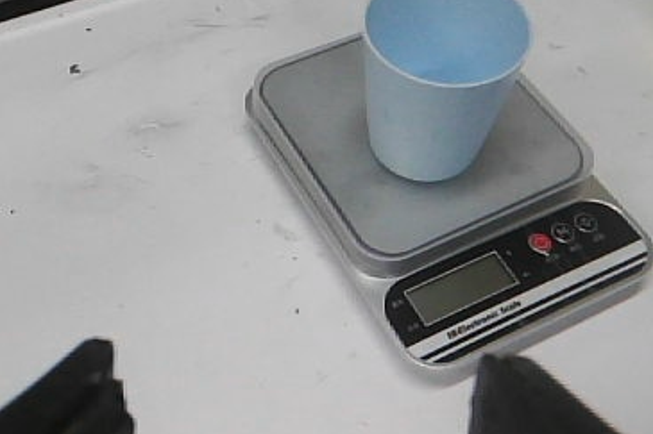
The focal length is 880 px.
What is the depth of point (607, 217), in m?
0.45
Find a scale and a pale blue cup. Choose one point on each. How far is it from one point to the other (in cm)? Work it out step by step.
Scale: pixel (469, 265), depth ≈ 43.2 cm
Pale blue cup: pixel (446, 33), depth ≈ 43.1 cm
Offset in the image plane ≈ 11.5 cm
Depth offset = 43.2 − 43.1 = 0.1 cm
Total distance = √(offset in the image plane² + depth offset²) = √(11.5² + 0.1²) = 11.5 cm
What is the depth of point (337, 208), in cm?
43.2
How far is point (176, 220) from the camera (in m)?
0.47
